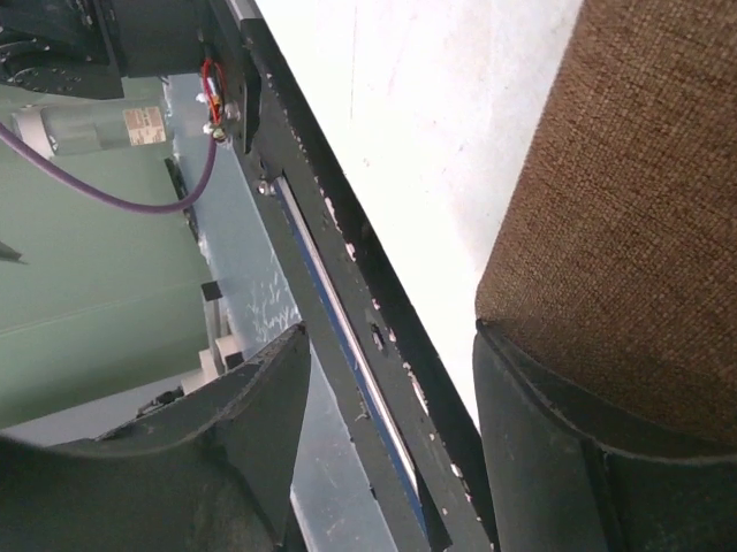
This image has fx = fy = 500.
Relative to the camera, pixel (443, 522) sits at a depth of 8.9 in.
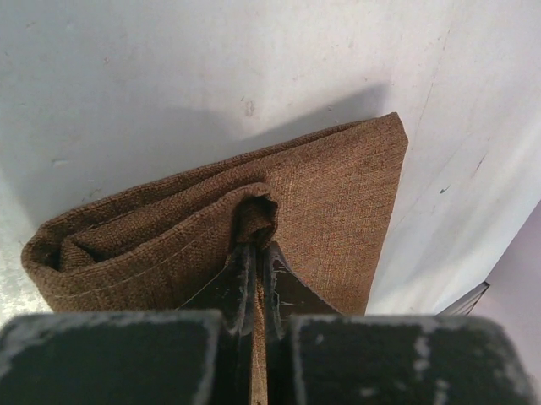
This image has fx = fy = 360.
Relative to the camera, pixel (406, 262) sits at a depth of 12.1 in.
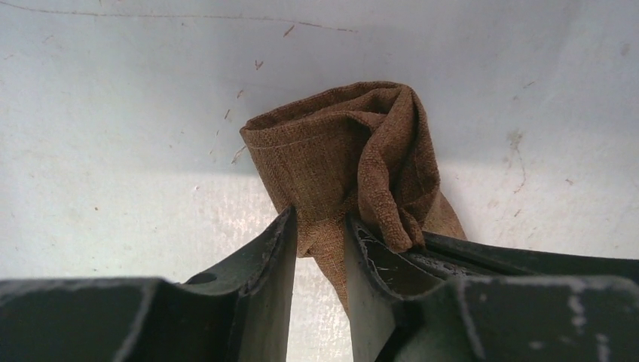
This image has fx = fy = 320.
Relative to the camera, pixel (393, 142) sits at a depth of 4.7 in.
